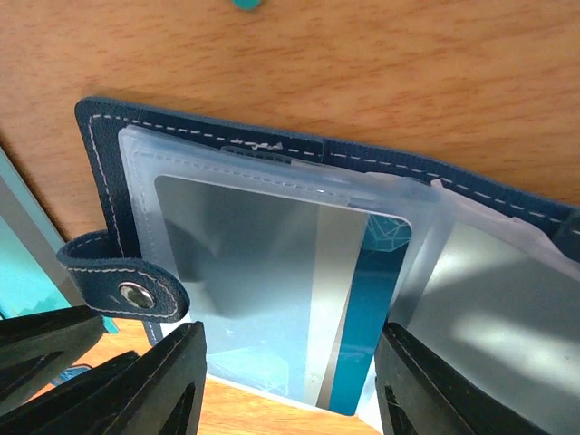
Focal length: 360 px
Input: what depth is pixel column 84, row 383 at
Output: Approximately 9 centimeters.
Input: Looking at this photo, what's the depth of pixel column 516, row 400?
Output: Approximately 9 centimeters.
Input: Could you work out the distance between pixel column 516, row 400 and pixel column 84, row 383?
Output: Approximately 11 centimeters.
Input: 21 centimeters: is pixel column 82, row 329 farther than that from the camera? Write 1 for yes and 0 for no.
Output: 0
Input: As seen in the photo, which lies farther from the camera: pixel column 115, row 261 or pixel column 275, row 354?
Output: Pixel column 275, row 354.
